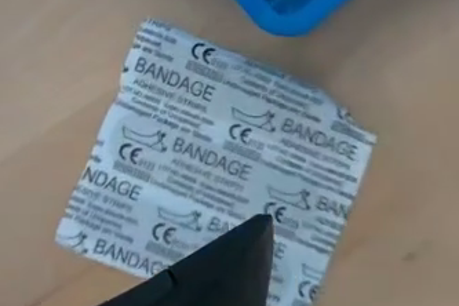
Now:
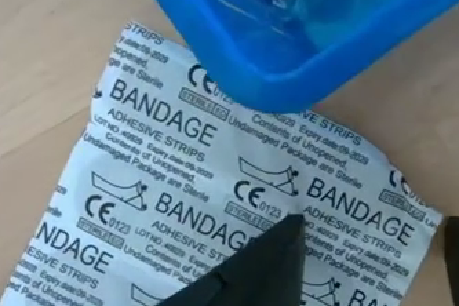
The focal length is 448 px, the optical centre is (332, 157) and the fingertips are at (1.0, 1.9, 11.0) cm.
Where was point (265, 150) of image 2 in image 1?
[250, 101]
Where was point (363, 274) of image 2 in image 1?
[325, 184]
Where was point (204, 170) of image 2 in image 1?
[207, 119]
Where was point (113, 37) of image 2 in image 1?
[135, 29]
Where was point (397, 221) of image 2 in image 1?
[346, 143]
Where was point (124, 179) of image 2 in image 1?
[148, 130]
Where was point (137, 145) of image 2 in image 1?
[156, 104]
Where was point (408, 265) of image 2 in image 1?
[356, 174]
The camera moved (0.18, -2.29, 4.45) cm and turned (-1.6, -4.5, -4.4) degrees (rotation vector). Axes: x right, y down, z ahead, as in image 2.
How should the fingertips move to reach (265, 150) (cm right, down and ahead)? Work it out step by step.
Same point in image 1: (250, 101)
Lens distortion: small
Corrected for the turn = (250, 101) rotated by (1.6, 4.5, 4.4) degrees = (291, 84)
Shift in y = 84 - 150 = -66 px
Pixels from centre = 84 - 157 = -73 px
Depth = (focal length · move down - pixels from centre · move ahead) / shift = (448 · (-2.29) - (-73) · 4.45) / (-66) = (-1025.92 - (-324.85)) / (-66) = -701.07 / (-66) = 10.6 cm
Right of the camera = (x - centre x) · depth / focal length = (265 - 332) · 10.6 / 448 = -1.6 cm
Down from the camera = (y - centre y) · depth / focal length = (150 - 157) · 10.6 / 448 = -0.2 cm
From the fingertips = (right, down, depth) - fingertips = (-1.6, -0.2, 10.6) - (1.0, 1.9, 11.0) = (-2.6, -2.1, -0.4) cm
Is that point where the fingertips would close? no
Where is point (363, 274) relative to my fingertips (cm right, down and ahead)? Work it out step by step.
Same point in image 1: (325, 184)
Lens distortion: small
Corrected for the turn = (325, 184) rotated by (1.6, 4.5, 4.4) degrees = (359, 172)
Shift in y = 172 - 274 = -102 px
Pixels from centre = 172 - 157 = 15 px
Depth = (focal length · move down - pixels from centre · move ahead) / shift = (448 · (-2.29) - 15 · 4.45) / (-102) = (-1025.92 - 66.75) / (-102) = -1092.67 / (-102) = 10.7 cm
Right of the camera = (x - centre x) · depth / focal length = (363 - 332) · 10.7 / 448 = 0.7 cm
Down from the camera = (y - centre y) · depth / focal length = (274 - 157) · 10.7 / 448 = 2.8 cm
From the fingertips = (right, down, depth) - fingertips = (0.7, 2.8, 10.7) - (1.0, 1.9, 11.0) = (-0.3, 0.9, -0.3) cm
Is that point where the fingertips would close? yes
